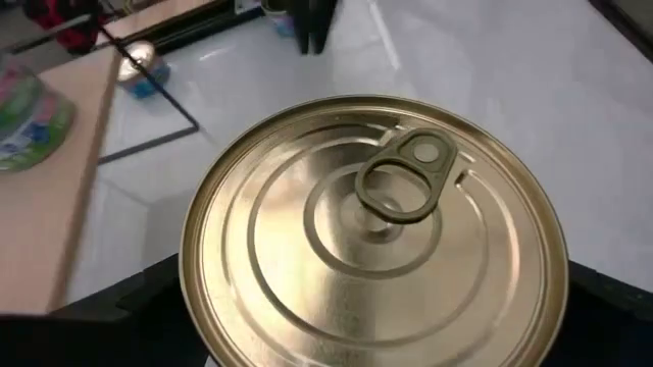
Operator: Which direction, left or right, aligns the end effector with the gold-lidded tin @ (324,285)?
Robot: Left!
